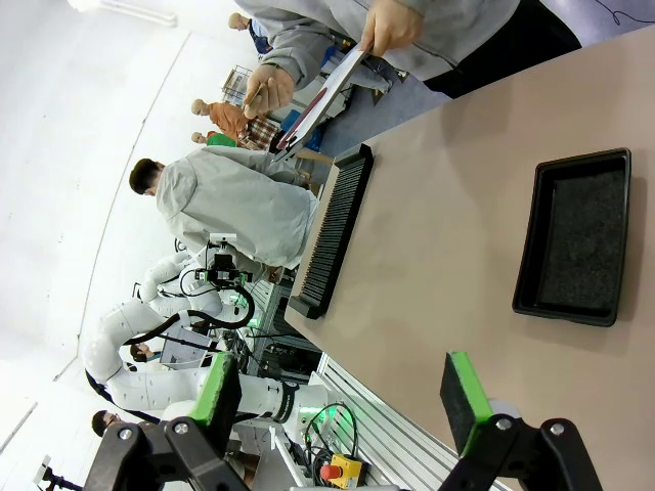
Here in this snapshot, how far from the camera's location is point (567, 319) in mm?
313

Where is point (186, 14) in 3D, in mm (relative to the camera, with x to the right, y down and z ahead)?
(-2285, -3838, 4779)

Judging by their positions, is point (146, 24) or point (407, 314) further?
point (146, 24)

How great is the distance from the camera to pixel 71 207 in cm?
450.4

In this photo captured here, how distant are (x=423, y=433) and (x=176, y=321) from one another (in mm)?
768

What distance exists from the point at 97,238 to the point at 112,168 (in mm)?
1076

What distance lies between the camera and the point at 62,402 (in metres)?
3.199

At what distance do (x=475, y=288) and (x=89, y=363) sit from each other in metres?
0.942

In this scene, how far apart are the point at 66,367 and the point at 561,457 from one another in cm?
578.3

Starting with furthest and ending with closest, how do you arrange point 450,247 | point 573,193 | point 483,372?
point 450,247 > point 483,372 > point 573,193

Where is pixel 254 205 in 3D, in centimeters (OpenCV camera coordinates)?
(-30.5, -19.5, 148.9)

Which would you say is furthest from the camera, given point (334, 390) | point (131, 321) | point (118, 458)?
point (334, 390)

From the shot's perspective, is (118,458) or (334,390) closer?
(118,458)

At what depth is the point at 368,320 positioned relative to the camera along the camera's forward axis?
73.5cm

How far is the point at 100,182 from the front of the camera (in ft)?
15.407

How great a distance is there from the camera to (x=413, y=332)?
1.944ft

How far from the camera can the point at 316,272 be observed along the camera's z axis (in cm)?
102.1

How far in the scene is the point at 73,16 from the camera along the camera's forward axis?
13.251 feet

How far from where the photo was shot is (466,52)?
0.645 meters

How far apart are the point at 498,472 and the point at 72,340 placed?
6.222 m

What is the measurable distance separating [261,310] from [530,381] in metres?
1.921

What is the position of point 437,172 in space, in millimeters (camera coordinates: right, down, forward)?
(210, -154, 678)

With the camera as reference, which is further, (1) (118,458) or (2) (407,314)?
(2) (407,314)
